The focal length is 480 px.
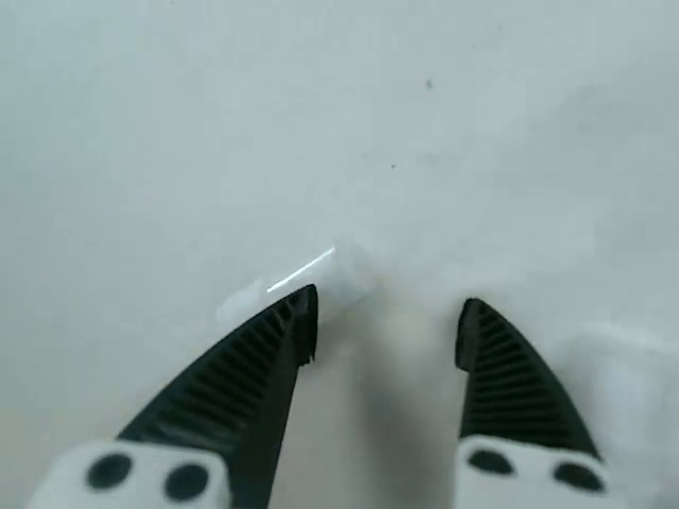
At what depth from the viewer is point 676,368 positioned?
0.349ft

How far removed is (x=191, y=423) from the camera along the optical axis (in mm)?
89

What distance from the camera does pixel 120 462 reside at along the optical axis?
7.7cm

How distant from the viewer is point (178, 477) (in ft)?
0.246

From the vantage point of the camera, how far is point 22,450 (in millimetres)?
203

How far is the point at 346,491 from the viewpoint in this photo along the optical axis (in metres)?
0.145

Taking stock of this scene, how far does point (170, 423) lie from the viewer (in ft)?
0.290
